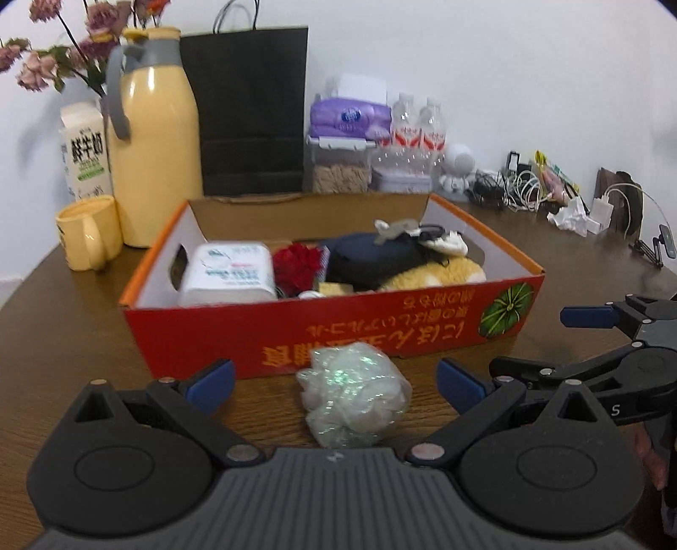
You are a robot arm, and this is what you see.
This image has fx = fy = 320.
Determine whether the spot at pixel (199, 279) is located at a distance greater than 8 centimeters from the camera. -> Yes
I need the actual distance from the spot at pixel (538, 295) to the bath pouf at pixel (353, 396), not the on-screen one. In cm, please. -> 31.0 centimeters
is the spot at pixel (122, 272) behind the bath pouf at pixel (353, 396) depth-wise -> Yes
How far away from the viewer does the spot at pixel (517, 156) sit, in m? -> 0.693 meters
